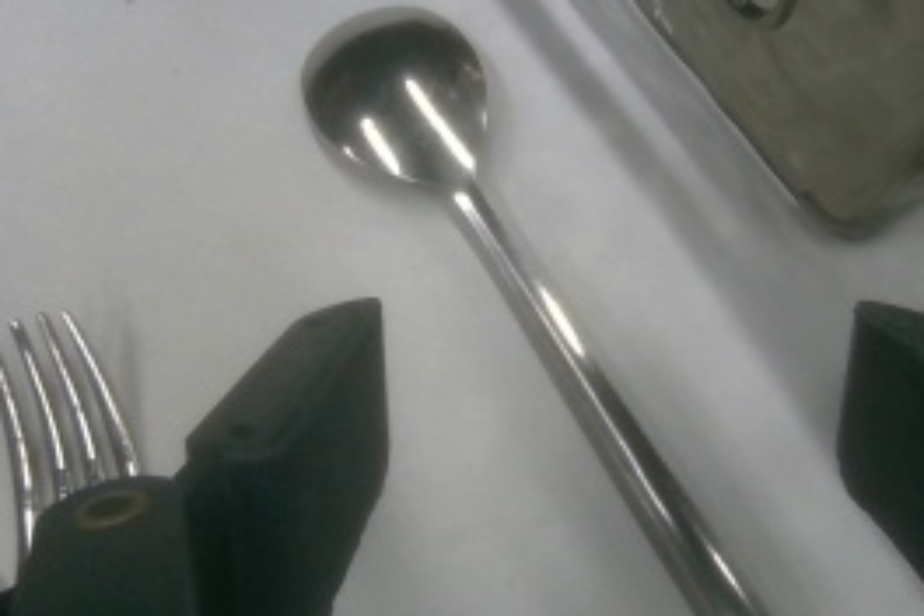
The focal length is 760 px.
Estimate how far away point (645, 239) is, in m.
0.155
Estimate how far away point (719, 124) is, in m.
0.163
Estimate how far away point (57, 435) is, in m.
0.145
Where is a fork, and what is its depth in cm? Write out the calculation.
Location: (68, 453)
Endpoints: (9, 443), (122, 423)
Span in the image = √((122 − 9)² + (443 − 423)²) = 115 px
True span ≈ 2.2 cm
Depth = focal length × true span / span in the image = 760 × 2.2 / 115 = 14.5 cm
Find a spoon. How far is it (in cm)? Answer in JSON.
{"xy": [393, 71], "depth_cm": 16.7}
